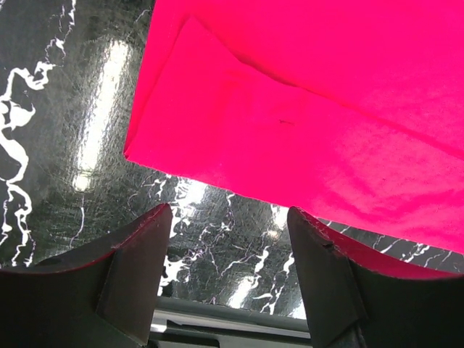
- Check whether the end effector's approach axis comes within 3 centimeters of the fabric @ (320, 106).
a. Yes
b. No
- b
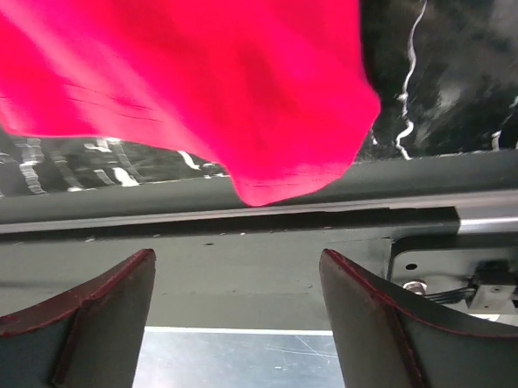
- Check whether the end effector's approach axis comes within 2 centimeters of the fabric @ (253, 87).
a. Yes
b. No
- b
